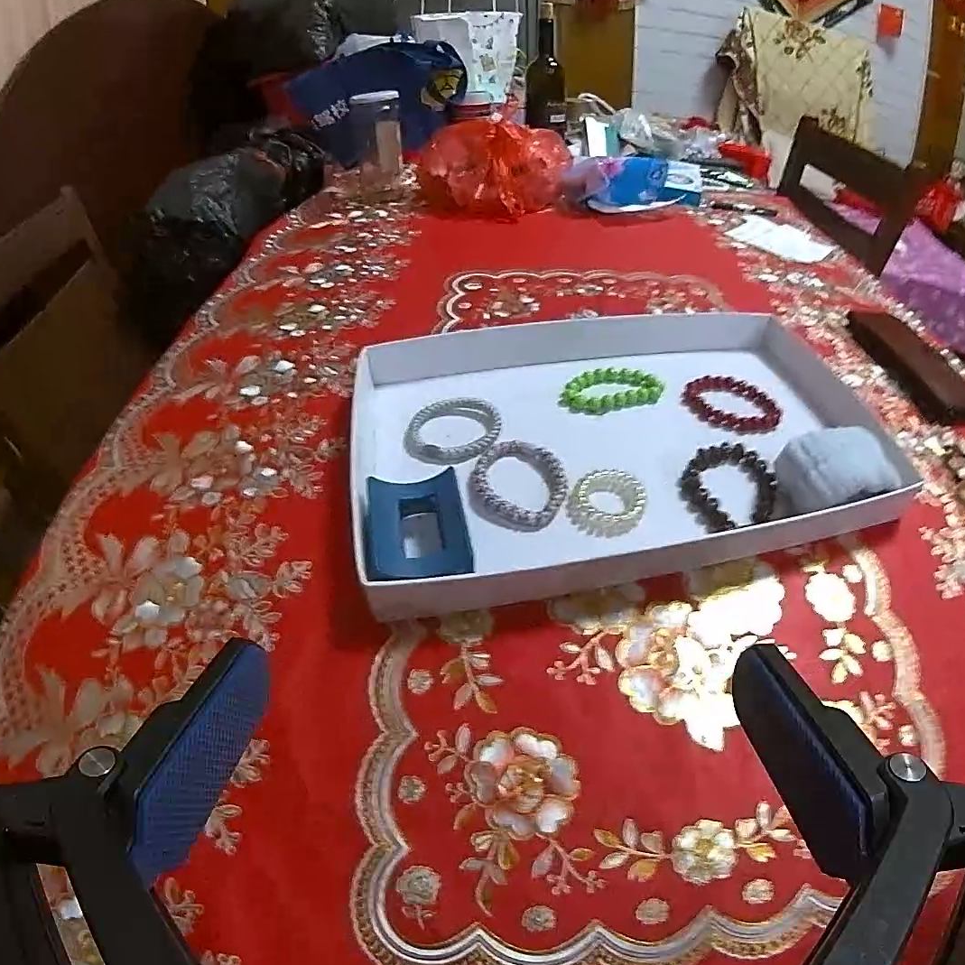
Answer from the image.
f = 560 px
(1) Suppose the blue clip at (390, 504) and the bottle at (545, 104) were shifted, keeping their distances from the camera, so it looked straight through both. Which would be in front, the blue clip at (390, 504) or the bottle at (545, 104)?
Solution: The blue clip
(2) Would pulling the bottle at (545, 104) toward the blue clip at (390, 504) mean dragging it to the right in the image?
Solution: No
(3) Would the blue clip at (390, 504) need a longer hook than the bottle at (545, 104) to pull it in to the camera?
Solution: No
